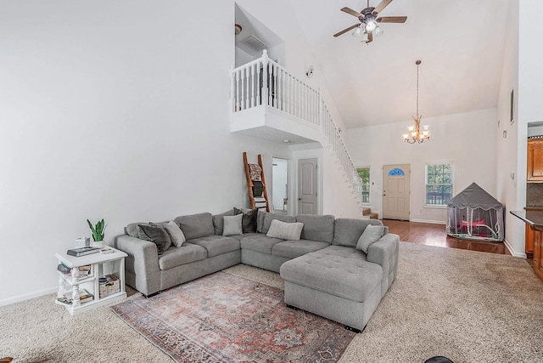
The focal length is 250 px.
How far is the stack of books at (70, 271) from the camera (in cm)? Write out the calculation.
Edges: (57, 270), (90, 272)
True span ≈ 37.9 cm
Span in pixels = √((90 - 57)² + (272 - 270)²) = 33 px
Depth = focal length × true span / span in pixels = 250 × 37.9 / 33 = 287.1 cm
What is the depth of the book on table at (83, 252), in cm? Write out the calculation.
Edges: (66, 254), (100, 248)
True span ≈ 40.5 cm
Span in pixels = √((100 - 66)² + (254 - 248)²) = 35 px
Depth = focal length × true span / span in pixels = 250 × 40.5 / 35 = 289.3 cm
